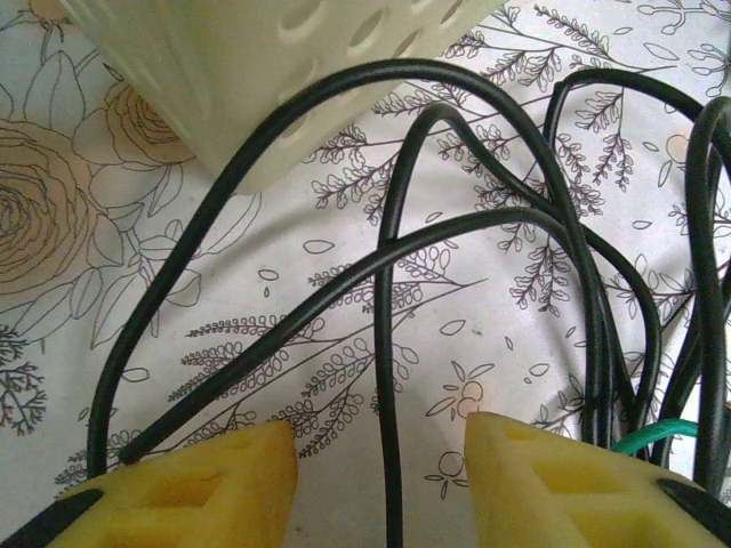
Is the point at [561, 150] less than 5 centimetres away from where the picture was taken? no
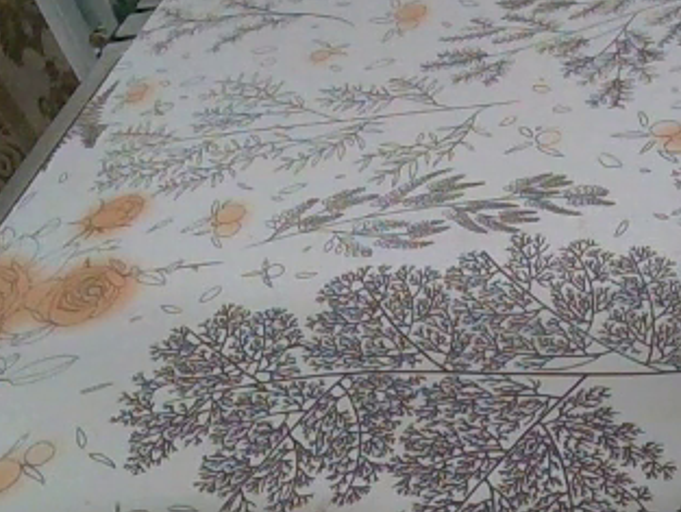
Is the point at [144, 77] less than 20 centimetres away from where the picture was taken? no
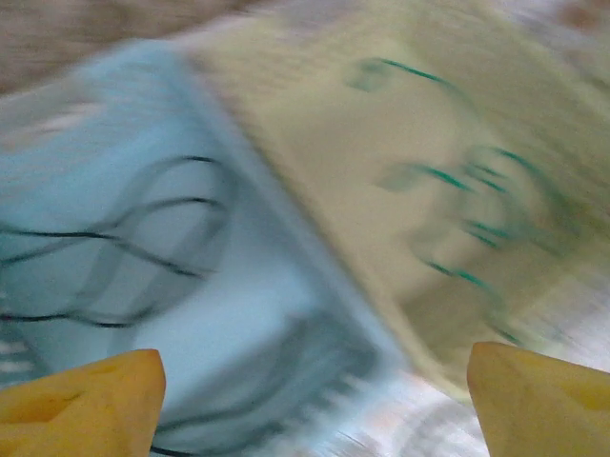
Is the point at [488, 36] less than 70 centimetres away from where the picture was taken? yes
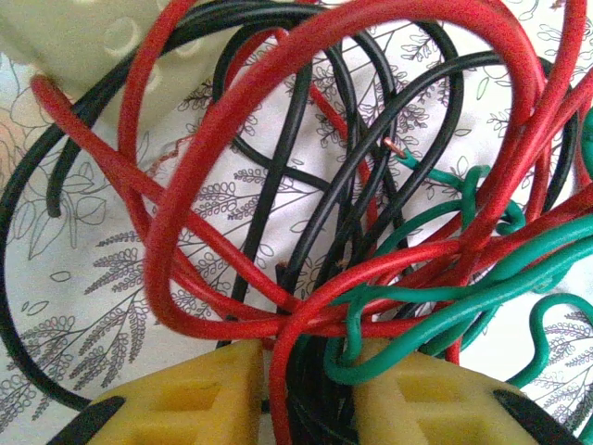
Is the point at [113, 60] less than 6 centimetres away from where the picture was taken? no
